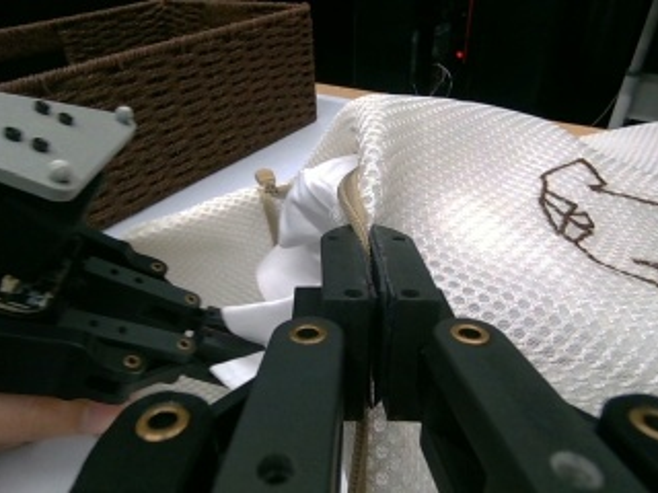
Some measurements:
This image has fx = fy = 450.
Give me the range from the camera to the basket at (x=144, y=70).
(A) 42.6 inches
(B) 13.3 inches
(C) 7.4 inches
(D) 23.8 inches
B
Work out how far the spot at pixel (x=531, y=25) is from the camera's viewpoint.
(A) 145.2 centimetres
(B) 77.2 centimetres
A
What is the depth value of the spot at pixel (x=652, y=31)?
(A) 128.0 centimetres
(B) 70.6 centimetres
A
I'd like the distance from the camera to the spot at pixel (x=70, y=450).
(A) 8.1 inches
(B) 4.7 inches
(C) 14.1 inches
A
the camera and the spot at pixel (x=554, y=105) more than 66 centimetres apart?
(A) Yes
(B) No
A
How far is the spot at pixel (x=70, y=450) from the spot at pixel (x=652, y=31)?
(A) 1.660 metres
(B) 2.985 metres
A
